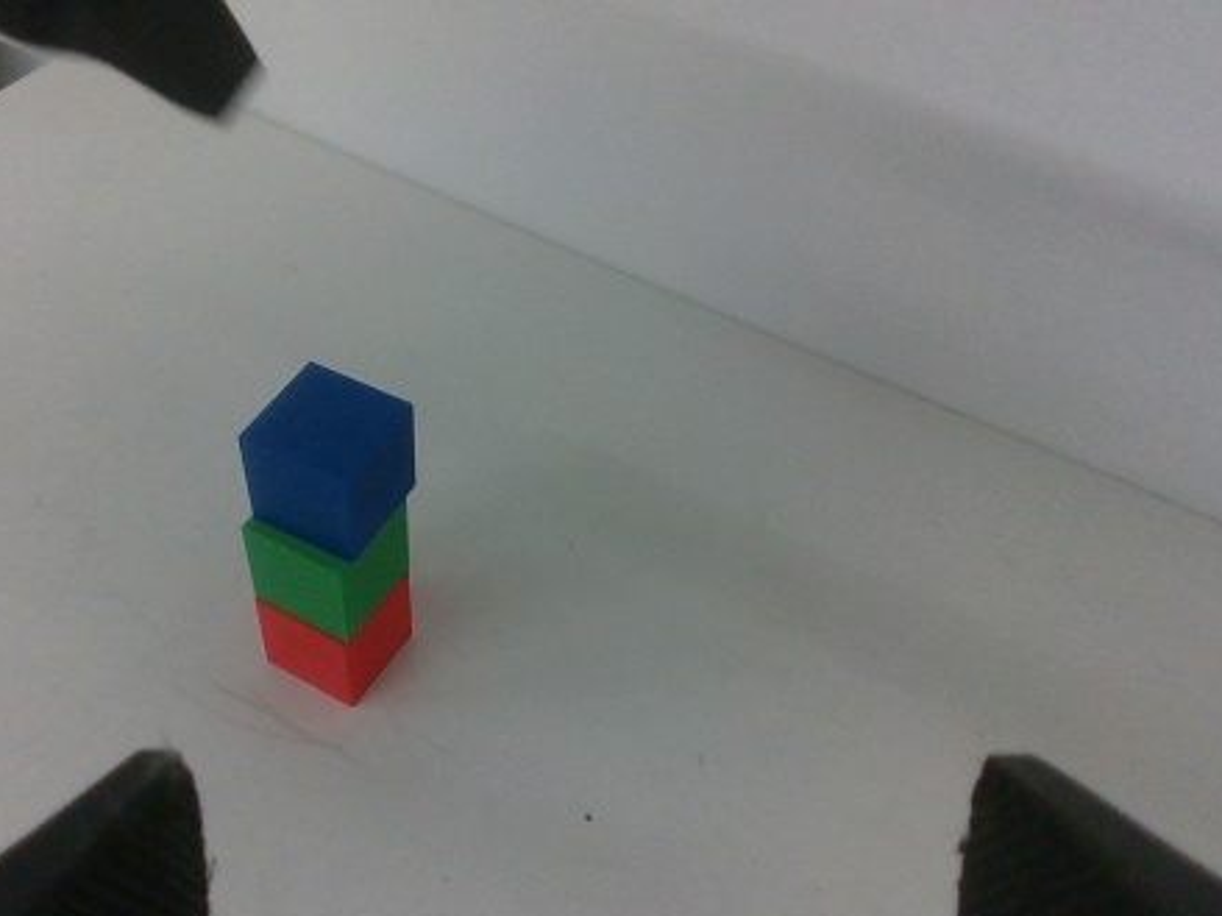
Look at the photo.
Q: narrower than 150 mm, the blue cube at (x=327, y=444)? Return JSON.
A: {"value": true}
